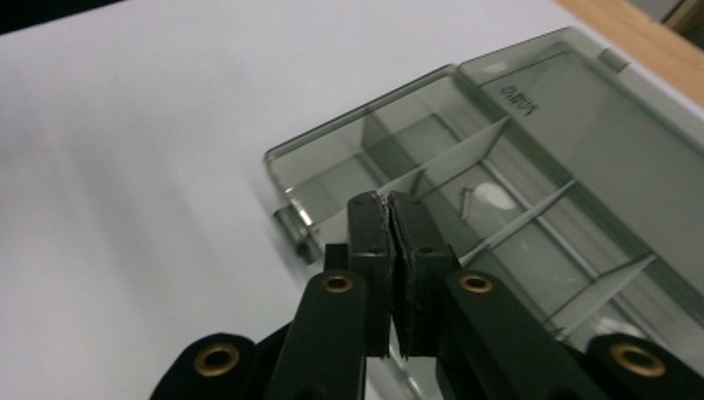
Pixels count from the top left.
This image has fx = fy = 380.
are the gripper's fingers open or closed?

closed, or very nearly

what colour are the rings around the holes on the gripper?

they're a brassy gold colour.

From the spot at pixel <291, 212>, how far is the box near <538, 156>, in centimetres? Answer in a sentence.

It comes to 13.5 centimetres.

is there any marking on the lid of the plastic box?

yes, there's some small dark lettering on it.

